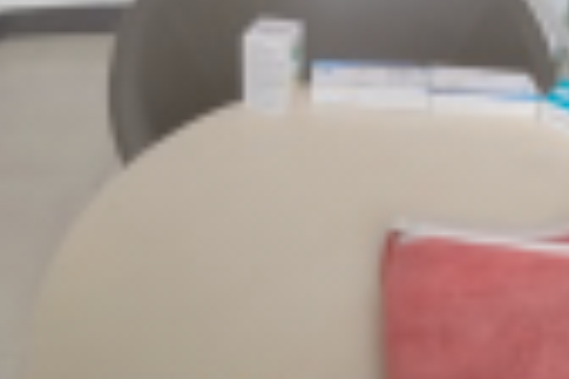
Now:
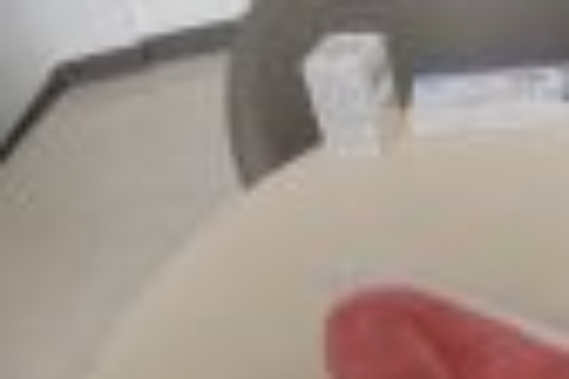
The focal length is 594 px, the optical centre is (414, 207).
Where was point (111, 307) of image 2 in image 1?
out of view
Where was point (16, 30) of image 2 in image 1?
out of view
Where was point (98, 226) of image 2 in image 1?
out of view
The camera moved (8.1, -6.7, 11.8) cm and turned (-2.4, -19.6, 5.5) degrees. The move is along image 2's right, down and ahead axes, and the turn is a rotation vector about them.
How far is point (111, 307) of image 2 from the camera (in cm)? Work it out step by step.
Same point in image 1: out of view, so can't triangulate
Estimated depth ≈ 142.6 cm
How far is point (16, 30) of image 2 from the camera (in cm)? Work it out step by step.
Same point in image 1: out of view, so can't triangulate
Estimated depth ≈ 247.9 cm
